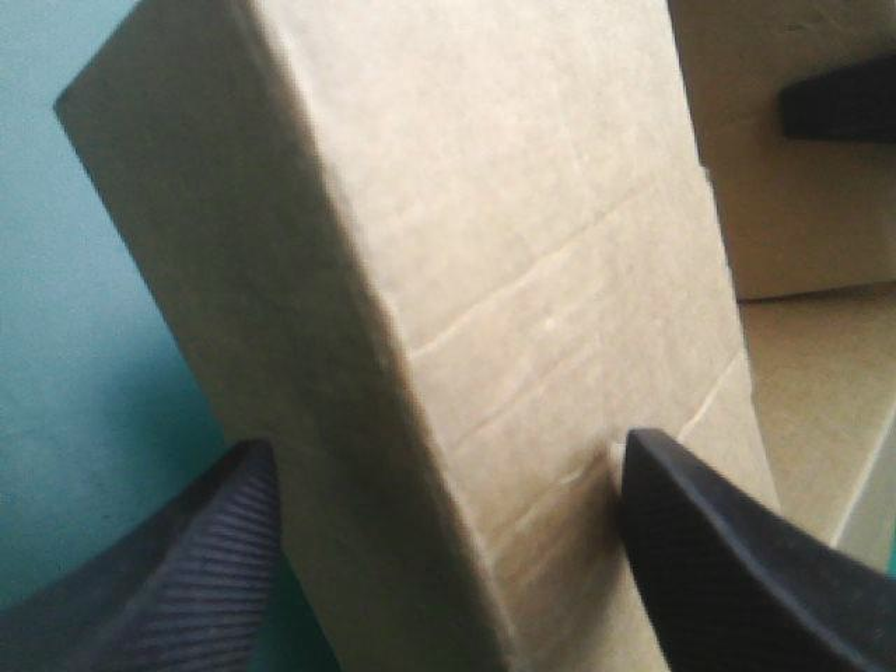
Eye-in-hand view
[INFO] Euclidean distance to the teal-green cover at (84, 352) from fingertips (inches): 9.4
[INFO] gripper-frame in-plane TCP move to the brown box at (518, 252) (inches): right by 0.4, up by 1.6
[INFO] the brown box at (518, 252) camera distance (inches): 4.3
